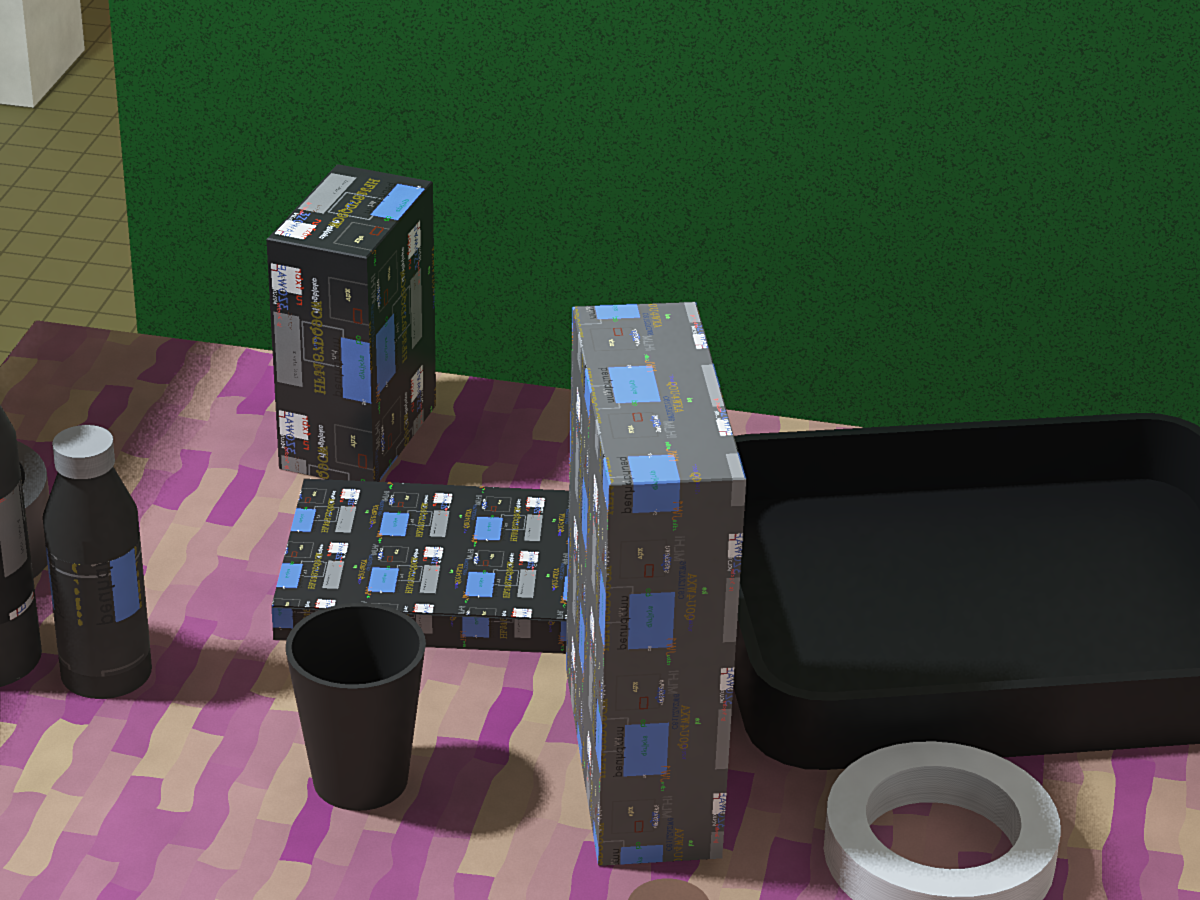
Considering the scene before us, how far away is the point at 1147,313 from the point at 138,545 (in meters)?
0.740

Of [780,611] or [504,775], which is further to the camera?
[780,611]

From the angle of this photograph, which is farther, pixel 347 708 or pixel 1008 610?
pixel 1008 610

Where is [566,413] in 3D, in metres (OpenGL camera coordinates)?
(-0.021, 0.023, -1.633)

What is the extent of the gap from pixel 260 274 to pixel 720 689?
2.494 ft

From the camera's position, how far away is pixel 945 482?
156.4 centimetres

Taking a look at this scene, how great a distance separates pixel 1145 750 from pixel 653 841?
0.902 feet

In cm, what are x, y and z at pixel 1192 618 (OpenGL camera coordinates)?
(32.9, -9.4, -146.5)

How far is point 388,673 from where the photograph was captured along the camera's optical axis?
4.371 feet

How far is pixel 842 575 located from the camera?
1492 mm

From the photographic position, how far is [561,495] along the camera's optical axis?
151.7cm

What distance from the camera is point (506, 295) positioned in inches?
73.24

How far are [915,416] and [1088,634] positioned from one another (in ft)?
1.365

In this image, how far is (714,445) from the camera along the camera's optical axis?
1.194m

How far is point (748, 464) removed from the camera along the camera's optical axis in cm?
153.8

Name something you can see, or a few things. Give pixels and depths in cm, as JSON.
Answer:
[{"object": "tray", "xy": [970, 587], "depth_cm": 148.5}]

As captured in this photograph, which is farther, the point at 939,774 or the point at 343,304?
the point at 343,304

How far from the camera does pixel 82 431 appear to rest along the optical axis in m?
1.337
